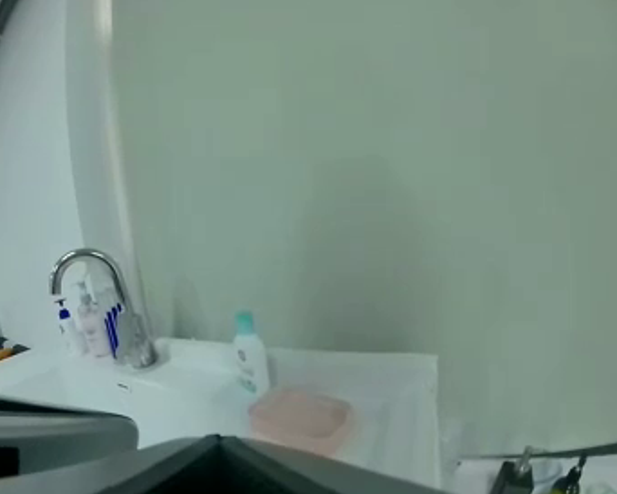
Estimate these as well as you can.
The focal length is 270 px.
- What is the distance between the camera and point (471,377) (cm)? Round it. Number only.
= 49
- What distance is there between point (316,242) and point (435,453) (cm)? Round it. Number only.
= 41
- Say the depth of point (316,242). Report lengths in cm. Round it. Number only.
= 56
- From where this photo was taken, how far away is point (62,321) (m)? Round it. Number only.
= 0.51
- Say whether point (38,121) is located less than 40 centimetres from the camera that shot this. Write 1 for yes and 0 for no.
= 0
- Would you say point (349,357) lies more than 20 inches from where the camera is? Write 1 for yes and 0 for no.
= 0
